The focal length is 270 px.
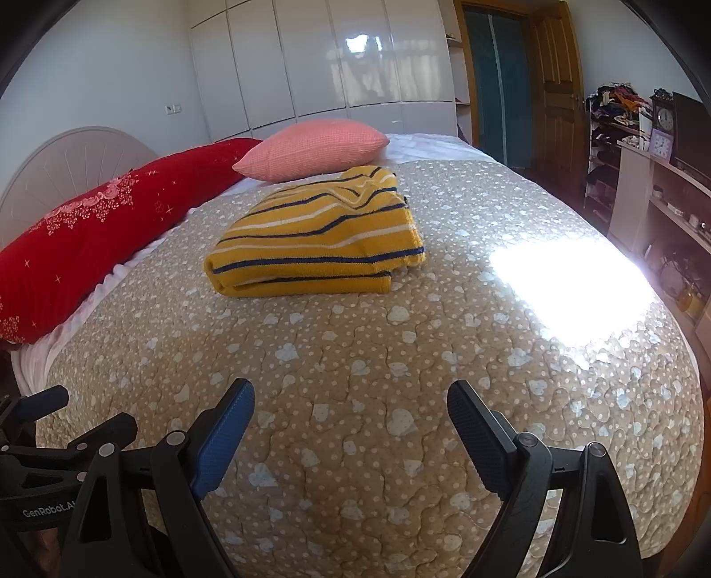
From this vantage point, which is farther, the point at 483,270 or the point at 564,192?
the point at 564,192

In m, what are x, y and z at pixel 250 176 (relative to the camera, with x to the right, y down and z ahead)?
(-0.276, -0.358, 0.657)

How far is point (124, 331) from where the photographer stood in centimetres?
27.1

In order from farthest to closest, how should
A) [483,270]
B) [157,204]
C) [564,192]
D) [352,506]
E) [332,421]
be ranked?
1. [564,192]
2. [157,204]
3. [483,270]
4. [332,421]
5. [352,506]

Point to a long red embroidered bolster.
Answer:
[89, 235]

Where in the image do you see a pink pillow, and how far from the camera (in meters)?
[311, 148], 0.601 meters

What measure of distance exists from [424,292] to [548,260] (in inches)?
6.13

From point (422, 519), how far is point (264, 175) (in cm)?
76.7

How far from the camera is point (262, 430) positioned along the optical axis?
0.158 metres

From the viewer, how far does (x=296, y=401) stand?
0.559ft

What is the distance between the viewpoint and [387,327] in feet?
0.695

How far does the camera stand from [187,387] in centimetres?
19.1

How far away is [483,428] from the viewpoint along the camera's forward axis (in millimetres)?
76

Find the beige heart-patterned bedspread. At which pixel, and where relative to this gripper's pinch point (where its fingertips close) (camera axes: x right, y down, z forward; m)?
(378,356), offset (0.018, -0.002, 0.061)

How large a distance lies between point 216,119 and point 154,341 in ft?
8.226

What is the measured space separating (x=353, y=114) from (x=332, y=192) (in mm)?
2017

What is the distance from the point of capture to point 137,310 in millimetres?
309

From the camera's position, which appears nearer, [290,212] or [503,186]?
[290,212]

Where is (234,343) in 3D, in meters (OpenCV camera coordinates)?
(-0.101, 0.031, 0.221)

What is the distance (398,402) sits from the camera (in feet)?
0.529
